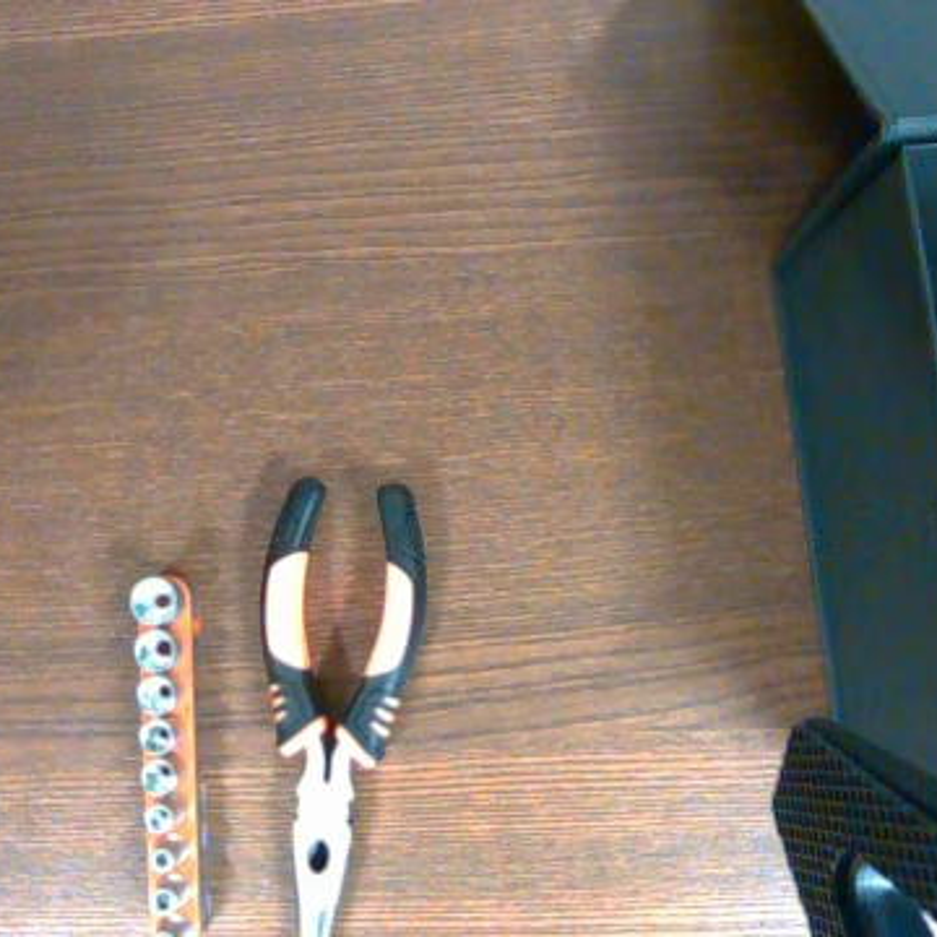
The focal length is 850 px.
Taken left-right from the claw, the orange-handled pliers is located 1.3 cm left.
Measured along the approach axis, the fingertips are short of the orange-handled pliers by 13.3 cm.
